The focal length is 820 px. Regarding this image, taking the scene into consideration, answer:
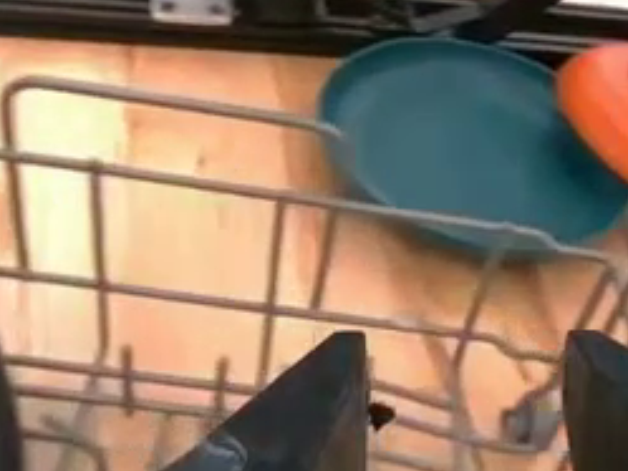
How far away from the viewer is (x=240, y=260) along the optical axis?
0.430 meters

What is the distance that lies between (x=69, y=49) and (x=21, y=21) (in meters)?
0.034

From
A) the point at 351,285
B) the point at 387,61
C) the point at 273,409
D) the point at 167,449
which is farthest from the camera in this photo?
the point at 387,61

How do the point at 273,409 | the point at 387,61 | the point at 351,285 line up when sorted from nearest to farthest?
the point at 273,409 → the point at 351,285 → the point at 387,61

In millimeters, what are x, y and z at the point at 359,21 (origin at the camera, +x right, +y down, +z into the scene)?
(33, -151, 573)

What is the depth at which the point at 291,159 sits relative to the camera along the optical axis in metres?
0.494

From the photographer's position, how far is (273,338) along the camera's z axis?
1.300 ft

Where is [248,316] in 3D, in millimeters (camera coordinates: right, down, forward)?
(-31, 39, 404)

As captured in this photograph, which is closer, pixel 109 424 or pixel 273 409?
pixel 273 409

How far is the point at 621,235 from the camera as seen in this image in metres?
0.483

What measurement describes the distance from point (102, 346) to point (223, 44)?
0.254 m

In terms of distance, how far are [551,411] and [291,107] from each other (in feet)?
0.835

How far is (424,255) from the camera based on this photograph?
450mm

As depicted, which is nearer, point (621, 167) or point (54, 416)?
point (54, 416)

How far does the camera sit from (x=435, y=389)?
386mm

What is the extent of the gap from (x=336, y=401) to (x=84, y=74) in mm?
476

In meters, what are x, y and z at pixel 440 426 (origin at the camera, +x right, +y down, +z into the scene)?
(0.058, 0.087, 0.368)

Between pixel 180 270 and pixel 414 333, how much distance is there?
0.122 meters

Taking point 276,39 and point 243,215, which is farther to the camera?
point 276,39

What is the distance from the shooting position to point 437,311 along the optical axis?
42.3 cm

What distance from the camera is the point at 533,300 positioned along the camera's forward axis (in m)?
0.436

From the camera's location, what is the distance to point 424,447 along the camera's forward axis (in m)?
0.363

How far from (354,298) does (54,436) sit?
6.14 inches
